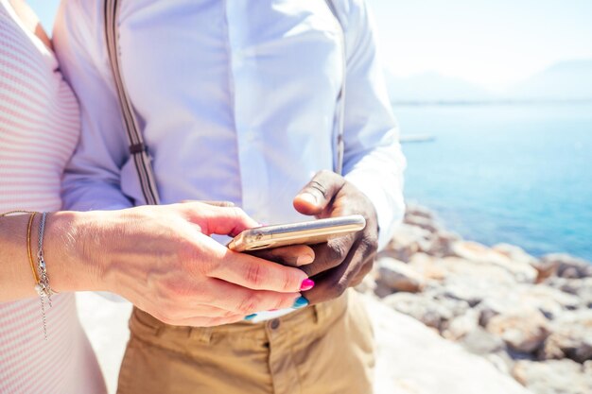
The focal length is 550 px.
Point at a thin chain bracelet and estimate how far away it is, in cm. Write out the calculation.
Position in the image: (43, 275)
Edge pixels: (42, 214), (45, 339)
Apparent size = √((45 - 42)² + (339 - 214)²) = 125 px
Actual size ≈ 9.9 cm
Depth = focal length × actual size / apparent size = 550 × 9.9 / 125 = 43.6 cm
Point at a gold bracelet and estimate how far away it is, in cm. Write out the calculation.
Position in the image: (29, 248)
Edge pixels: (31, 214), (35, 284)
Apparent size = √((35 - 31)² + (284 - 214)²) = 70 px
Actual size ≈ 5.5 cm
Depth = focal length × actual size / apparent size = 550 × 5.5 / 70 = 43.2 cm
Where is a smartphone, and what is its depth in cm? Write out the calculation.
Position in the image: (297, 233)
Edge pixels: (228, 244), (365, 222)
Apparent size = √((365 - 228)² + (244 - 222)²) = 139 px
Actual size ≈ 10.4 cm
Depth = focal length × actual size / apparent size = 550 × 10.4 / 139 = 41.2 cm
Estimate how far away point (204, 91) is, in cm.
58.4
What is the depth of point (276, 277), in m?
0.429
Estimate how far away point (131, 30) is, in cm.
58.4
